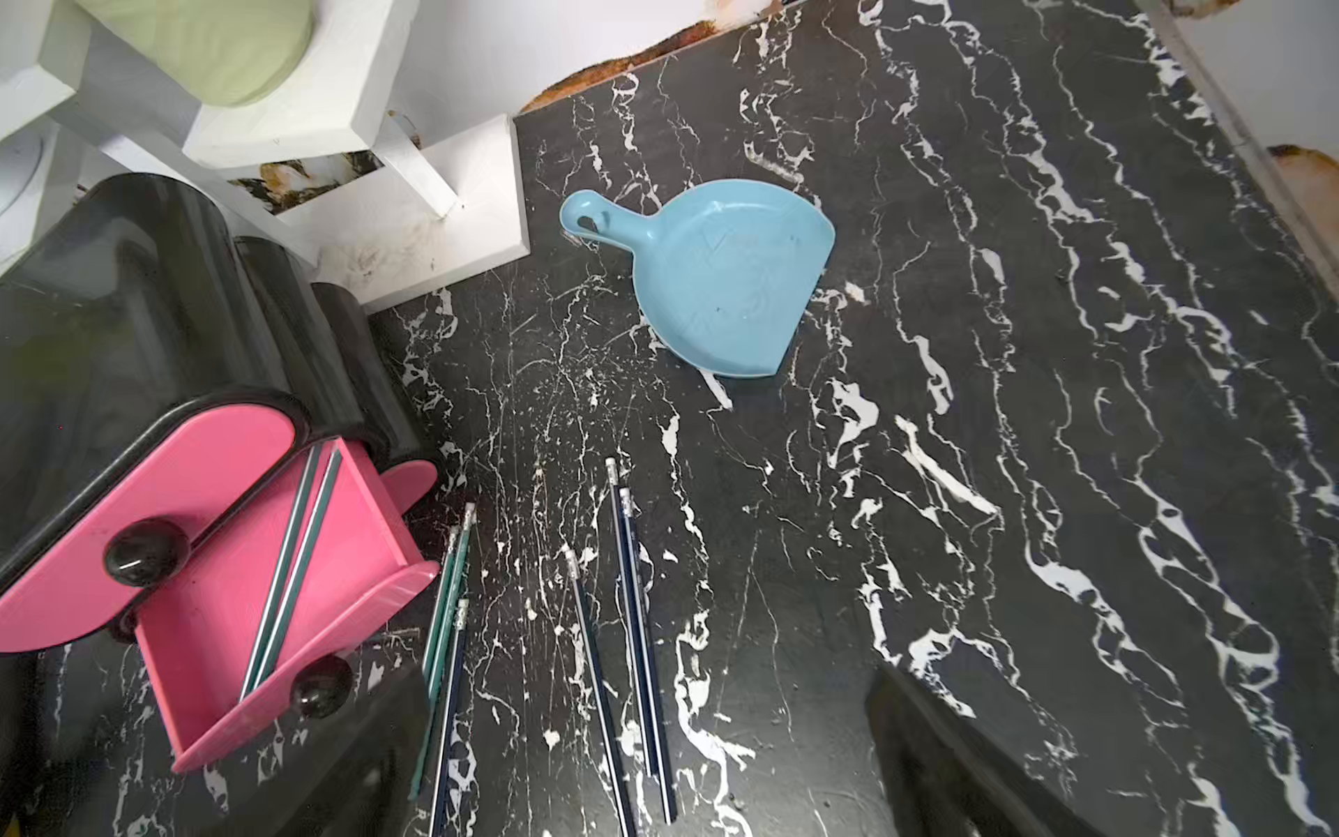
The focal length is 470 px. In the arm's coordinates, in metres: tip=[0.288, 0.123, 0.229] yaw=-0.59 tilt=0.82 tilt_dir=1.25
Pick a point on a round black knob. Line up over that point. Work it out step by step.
Round black knob: pixel (150, 547)
Going straight down, the gripper lands at: (747, 622)
Error right in the image: about -0.277 m
Error up in the image: about 0.033 m
Image right, in the arm's axes = (cos(yaw), sin(yaw)) = (cos(-0.59), sin(-0.59)) = (0.831, -0.556)
Image up, in the arm's axes = (-sin(yaw), cos(yaw)) = (0.556, 0.831)
Move = error right * image right + error up * image up = -0.277 * (0.831, -0.556) + 0.033 * (0.556, 0.831) = (-0.212, 0.181) m
Goal = tip + move = (0.288, 0.123) + (-0.212, 0.181) = (0.076, 0.304) m
Length of the move = sqrt((-0.212)^2 + 0.181^2) = 0.279 m
Lined up before moving (within 0.02 m)? 0.279 >= 0.02, so no
